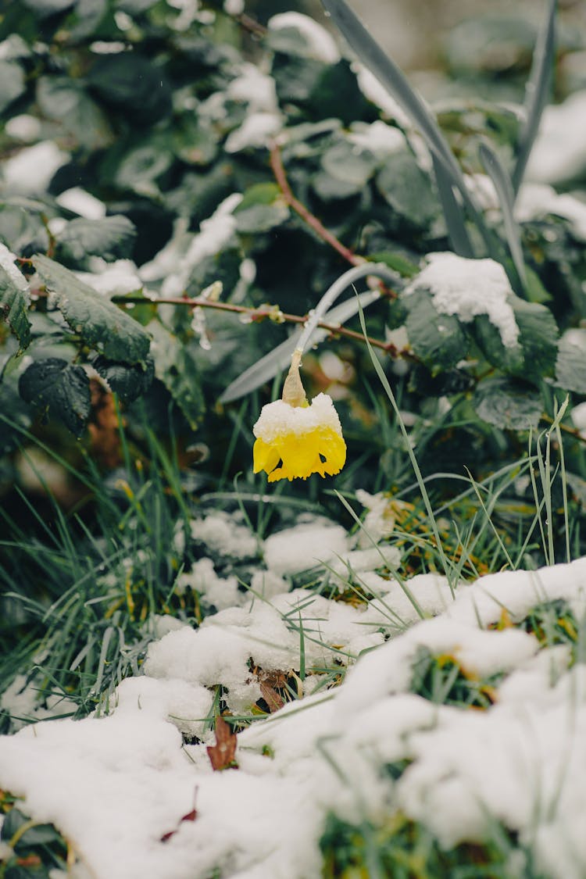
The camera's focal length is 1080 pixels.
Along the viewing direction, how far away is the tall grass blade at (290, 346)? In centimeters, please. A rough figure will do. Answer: 53 cm.
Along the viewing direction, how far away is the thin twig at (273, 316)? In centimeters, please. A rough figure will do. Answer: 51 cm.
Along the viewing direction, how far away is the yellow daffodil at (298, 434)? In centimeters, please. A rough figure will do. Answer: 43 cm.
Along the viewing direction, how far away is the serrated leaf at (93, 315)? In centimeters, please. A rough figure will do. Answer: 46 cm.
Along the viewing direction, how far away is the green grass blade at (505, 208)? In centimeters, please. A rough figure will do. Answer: 55 cm.
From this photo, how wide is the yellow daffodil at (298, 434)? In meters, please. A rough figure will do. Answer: 0.03 m.
